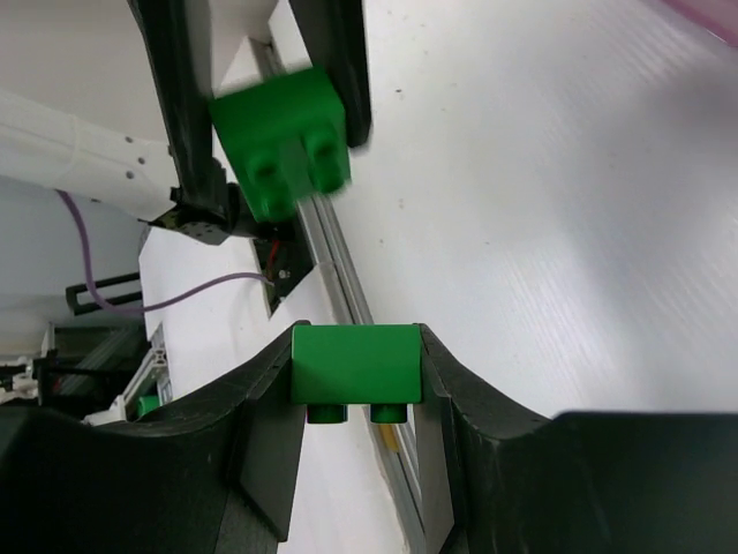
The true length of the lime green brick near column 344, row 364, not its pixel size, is 3.0 cm.
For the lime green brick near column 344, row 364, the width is 1.8 cm.
